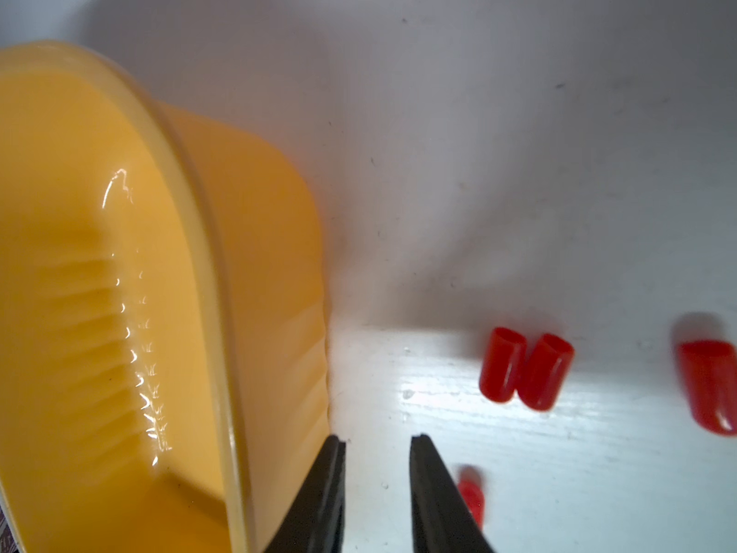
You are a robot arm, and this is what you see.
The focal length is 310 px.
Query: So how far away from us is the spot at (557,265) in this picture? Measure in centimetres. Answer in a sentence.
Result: I'd estimate 9.9 cm.
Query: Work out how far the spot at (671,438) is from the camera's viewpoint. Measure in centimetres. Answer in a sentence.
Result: It's about 9.6 cm away.
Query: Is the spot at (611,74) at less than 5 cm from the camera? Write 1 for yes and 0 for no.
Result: 0
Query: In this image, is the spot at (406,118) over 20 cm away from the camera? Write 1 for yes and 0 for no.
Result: 0
